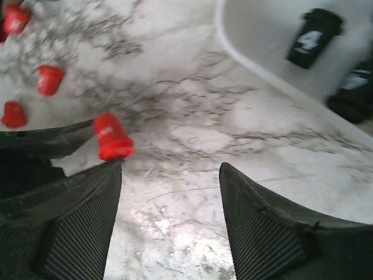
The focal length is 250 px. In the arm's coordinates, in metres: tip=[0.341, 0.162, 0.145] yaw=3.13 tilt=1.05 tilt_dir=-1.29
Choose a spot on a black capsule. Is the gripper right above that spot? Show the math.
Black capsule: at (313, 28)
Where the gripper would land: (225, 169)
Gap right in the image ~ 0.089 m
Gap up in the image ~ 0.114 m
Image right, in the arm's axes = (cos(yaw), sin(yaw)) = (cos(3.13), sin(3.13)) = (-1.000, 0.012)
Image up, in the arm's axes = (-sin(yaw), cos(yaw)) = (-0.012, -1.000)
Move = gap right * image right + gap up * image up = 0.089 * (-1.000, 0.012) + 0.114 * (-0.012, -1.000) = (-0.090, -0.113) m
New position = tip + move = (0.341, 0.162) + (-0.090, -0.113) = (0.251, 0.049) m
Distance to move = sqrt((-0.090)**2 + (-0.113)**2) = 0.144 m
Lined up (within 0.02 m)? 0.144 >= 0.02, so no
